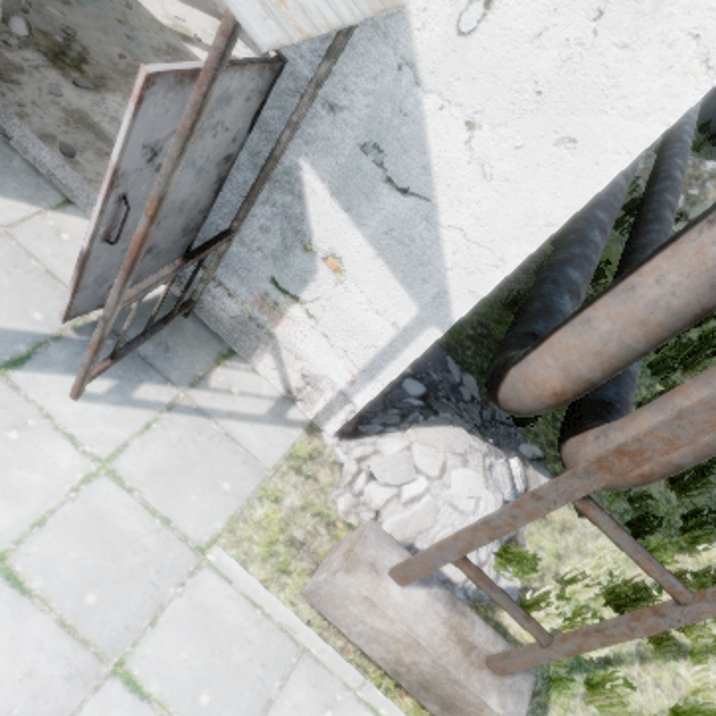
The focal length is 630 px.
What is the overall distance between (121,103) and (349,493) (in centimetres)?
470

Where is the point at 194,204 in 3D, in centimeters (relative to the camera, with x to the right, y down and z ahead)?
(-128, -115, 495)

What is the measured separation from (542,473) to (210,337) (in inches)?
162

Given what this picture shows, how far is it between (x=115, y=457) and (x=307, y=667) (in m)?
2.10

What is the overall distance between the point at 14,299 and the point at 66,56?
3287 millimetres

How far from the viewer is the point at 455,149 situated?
4.21 meters

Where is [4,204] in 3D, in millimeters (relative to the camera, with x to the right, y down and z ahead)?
(-3009, -1280, 5284)

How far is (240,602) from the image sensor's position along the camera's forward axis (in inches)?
172

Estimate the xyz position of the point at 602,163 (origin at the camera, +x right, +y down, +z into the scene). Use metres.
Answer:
(1.35, -1.06, 3.94)

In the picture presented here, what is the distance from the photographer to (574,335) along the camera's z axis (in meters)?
5.01

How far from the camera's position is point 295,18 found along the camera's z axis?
9.77 feet

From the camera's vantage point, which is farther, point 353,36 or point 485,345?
point 485,345

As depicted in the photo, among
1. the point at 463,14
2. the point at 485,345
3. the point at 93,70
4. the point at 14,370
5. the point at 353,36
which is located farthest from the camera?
the point at 485,345

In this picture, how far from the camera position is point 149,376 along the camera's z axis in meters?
5.09

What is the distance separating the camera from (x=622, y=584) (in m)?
6.58

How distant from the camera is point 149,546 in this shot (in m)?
4.23

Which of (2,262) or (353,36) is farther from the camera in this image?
(2,262)

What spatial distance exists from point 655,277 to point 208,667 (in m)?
3.99

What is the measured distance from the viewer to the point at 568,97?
152 inches

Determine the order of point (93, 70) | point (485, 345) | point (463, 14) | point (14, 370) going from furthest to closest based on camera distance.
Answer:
1. point (485, 345)
2. point (93, 70)
3. point (14, 370)
4. point (463, 14)

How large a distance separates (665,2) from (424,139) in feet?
4.43

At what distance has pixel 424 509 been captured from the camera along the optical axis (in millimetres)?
5614

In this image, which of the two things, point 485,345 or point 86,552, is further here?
point 485,345
